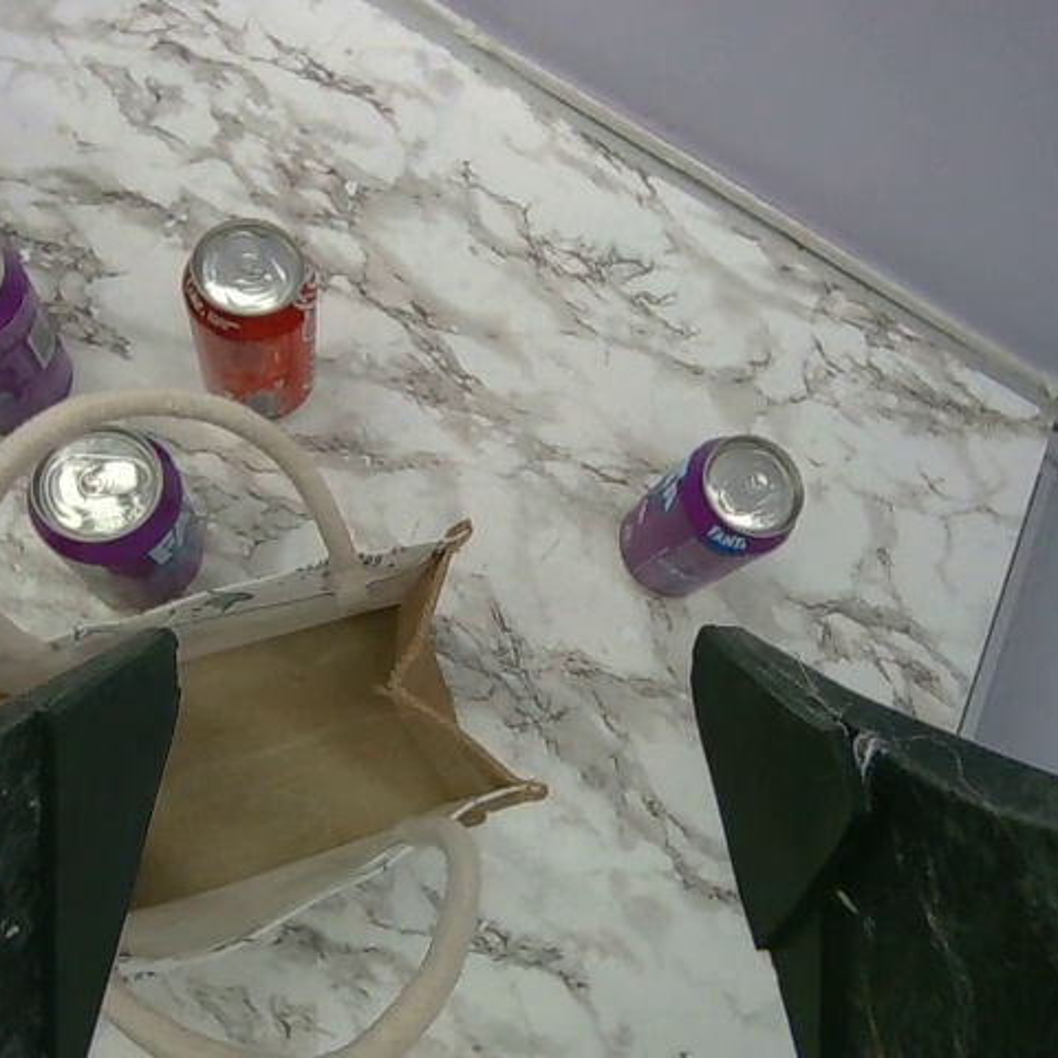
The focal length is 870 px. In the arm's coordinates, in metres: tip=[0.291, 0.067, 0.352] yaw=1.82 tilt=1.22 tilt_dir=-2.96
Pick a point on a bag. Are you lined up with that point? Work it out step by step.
Bag: pixel (322, 759)
Where the gripper would land if lowered straight down: (339, 772)
Error right in the picture: about -0.009 m
Error up in the picture: about 0.006 m
Picture right, in the arm's axes = (cos(yaw), sin(yaw)) = (cos(1.82), sin(1.82)) = (-0.247, 0.969)
Picture up, in the arm's axes = (-sin(yaw), cos(yaw)) = (-0.969, -0.247)
Move = error right * picture right + error up * picture up = -0.009 * (-0.247, 0.969) + 0.006 * (-0.969, -0.247) = (-0.004, -0.010) m
Goal = tip + move = (0.291, 0.067) + (-0.004, -0.010) = (0.287, 0.057) m
Distance to move = sqrt((-0.004)^2 + (-0.010)^2) = 0.011 m
Lined up (within 0.02 m)? 0.011 < 0.02, so yes
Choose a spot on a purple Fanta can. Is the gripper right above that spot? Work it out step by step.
Purple Fanta can: pixel (728, 505)
Where the gripper would land if lowered straight down: (339, 772)
Error right in the picture: about 0.178 m
Error up in the picture: about 0.120 m
Picture right, in the arm's axes = (cos(yaw), sin(yaw)) = (cos(1.82), sin(1.82)) = (-0.247, 0.969)
Picture up, in the arm's axes = (-sin(yaw), cos(yaw)) = (-0.969, -0.247)
Move = error right * picture right + error up * picture up = 0.178 * (-0.247, 0.969) + 0.120 * (-0.969, -0.247) = (-0.160, 0.143) m
Goal = tip + move = (0.291, 0.067) + (-0.160, 0.143) = (0.131, 0.210) m
Distance to move = sqrt((-0.160)^2 + 0.143^2) = 0.215 m
Lined up (within 0.02 m)? 0.215 >= 0.02, so no
